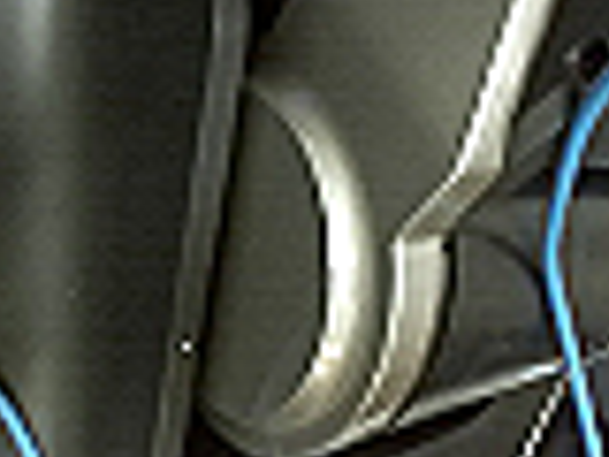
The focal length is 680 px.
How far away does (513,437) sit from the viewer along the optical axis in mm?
412

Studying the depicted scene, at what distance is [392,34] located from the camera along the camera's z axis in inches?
6.42

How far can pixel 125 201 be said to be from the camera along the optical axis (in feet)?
0.63

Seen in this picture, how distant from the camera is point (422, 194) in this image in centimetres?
16.1

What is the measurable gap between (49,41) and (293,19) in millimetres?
66

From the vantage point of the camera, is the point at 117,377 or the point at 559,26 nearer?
the point at 559,26

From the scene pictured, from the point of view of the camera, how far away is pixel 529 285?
0.632 ft

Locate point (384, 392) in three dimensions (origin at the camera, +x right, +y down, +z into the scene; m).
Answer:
(0.021, 0.042, 0.175)

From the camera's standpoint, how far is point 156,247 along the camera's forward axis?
193 mm

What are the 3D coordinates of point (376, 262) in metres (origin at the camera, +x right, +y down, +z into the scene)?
(0.018, 0.009, 0.168)

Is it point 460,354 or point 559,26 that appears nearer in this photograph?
point 559,26

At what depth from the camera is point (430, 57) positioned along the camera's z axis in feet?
0.52

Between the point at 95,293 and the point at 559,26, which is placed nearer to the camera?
the point at 559,26

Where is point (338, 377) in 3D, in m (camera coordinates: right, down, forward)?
(0.009, 0.039, 0.176)

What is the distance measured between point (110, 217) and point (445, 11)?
105 mm

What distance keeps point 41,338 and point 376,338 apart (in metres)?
0.10

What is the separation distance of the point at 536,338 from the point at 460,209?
2.48 inches

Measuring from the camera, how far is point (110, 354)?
0.20 m

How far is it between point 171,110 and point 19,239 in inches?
2.26

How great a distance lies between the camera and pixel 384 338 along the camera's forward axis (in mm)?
170

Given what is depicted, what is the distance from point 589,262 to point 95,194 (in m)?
0.15
